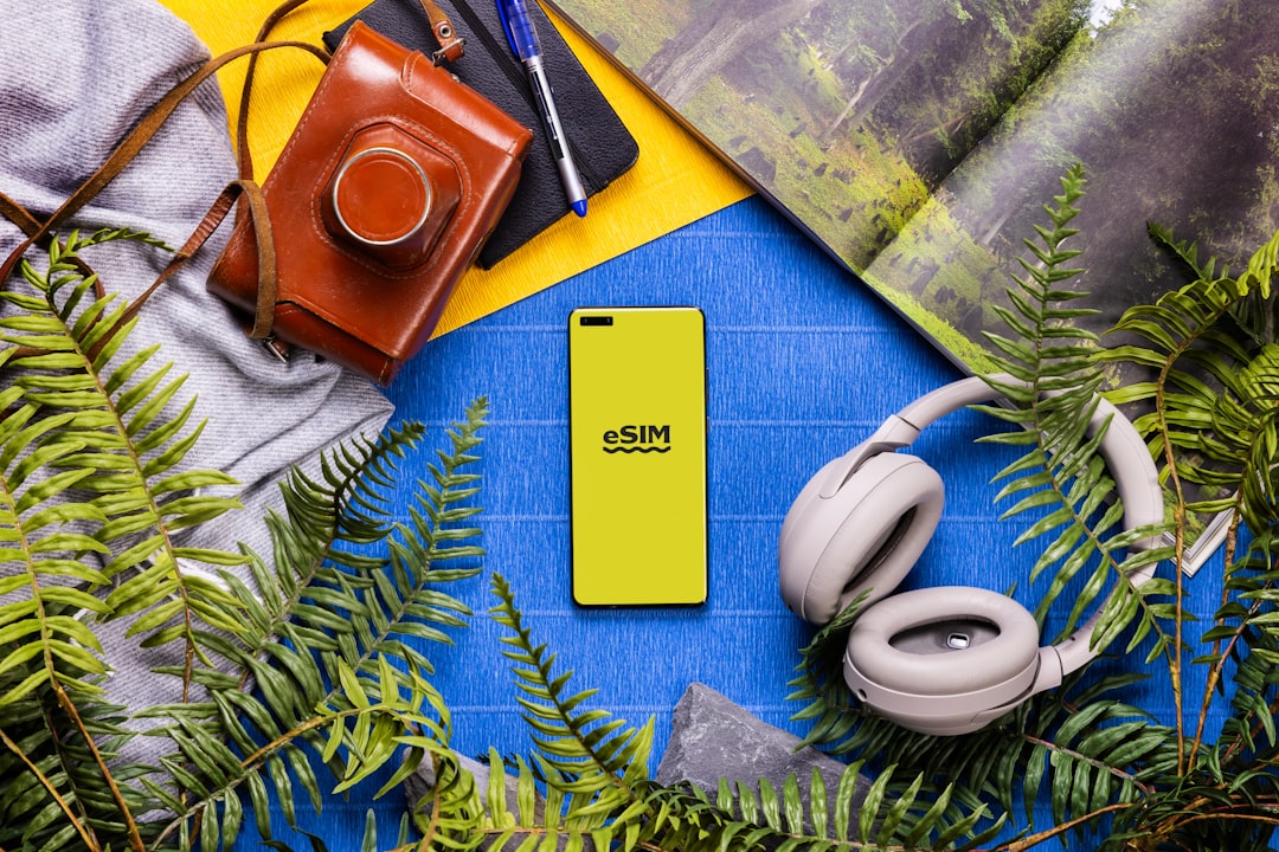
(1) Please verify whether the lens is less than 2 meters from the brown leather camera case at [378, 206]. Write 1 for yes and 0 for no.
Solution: 1
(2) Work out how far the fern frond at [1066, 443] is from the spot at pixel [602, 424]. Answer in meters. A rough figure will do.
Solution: 0.24 meters
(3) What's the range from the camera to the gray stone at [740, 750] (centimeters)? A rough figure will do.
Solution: 76 centimeters
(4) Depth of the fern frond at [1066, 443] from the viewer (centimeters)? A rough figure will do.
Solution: 69 centimeters
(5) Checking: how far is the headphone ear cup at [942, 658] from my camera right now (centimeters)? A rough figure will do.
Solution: 70 centimeters
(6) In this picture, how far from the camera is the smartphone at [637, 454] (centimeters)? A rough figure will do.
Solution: 78 centimeters
